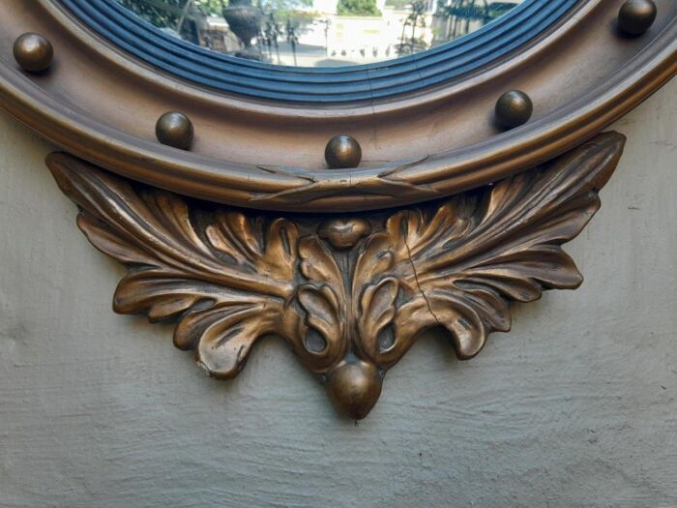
Tell me the distance between the camera and the carved acanthus leaf ornament at (341,268).
Approximately 28.7 inches.
